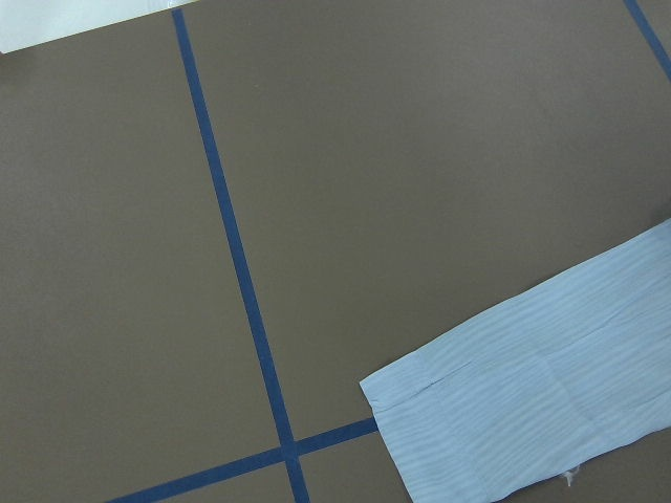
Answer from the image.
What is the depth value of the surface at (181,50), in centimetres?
About 43.3 cm.

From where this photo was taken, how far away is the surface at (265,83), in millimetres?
About 422 mm.

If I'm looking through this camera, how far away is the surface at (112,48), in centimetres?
About 43.5 cm.

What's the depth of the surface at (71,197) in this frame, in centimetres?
About 39.7 cm.

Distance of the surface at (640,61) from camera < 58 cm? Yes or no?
Yes.

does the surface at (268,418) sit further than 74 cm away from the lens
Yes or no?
No.

